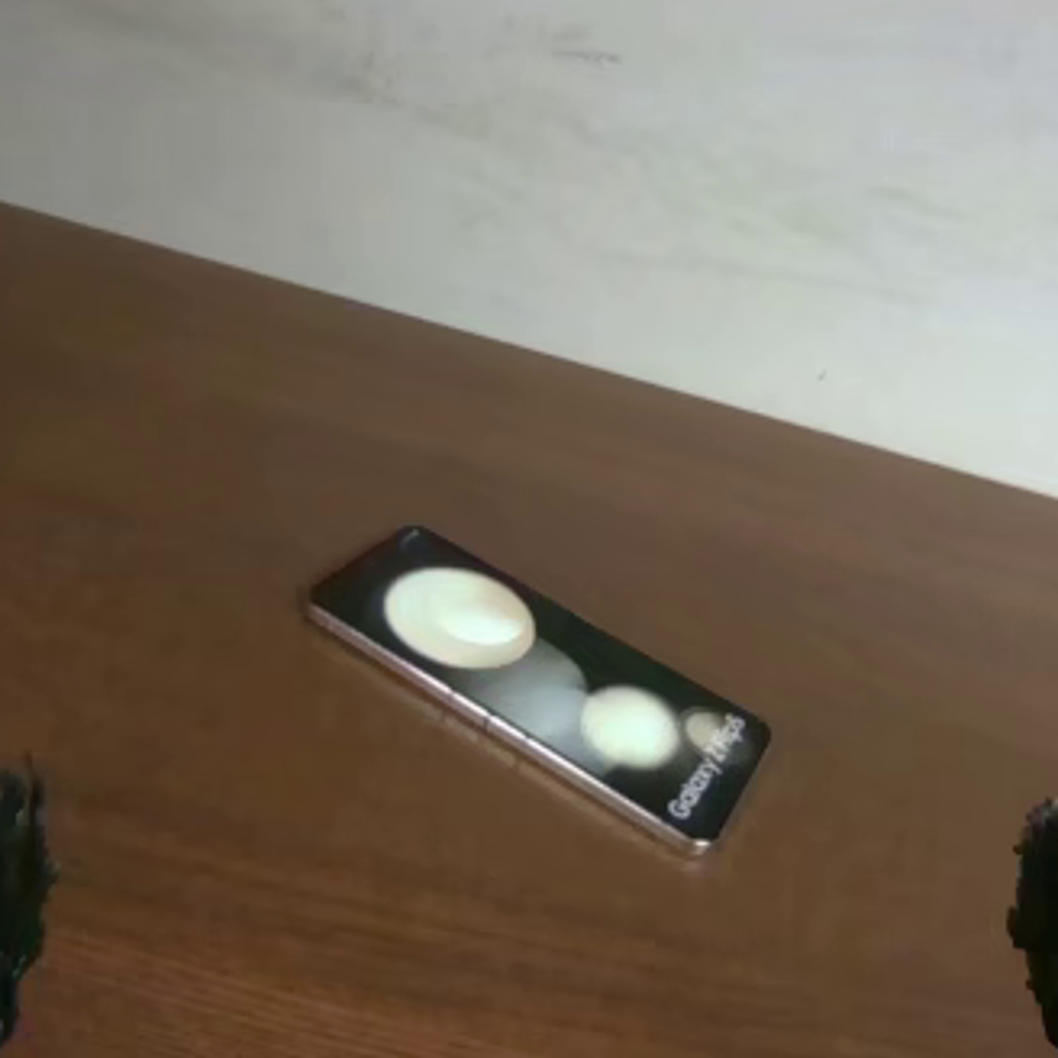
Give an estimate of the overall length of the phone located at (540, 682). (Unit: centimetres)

16.6 cm

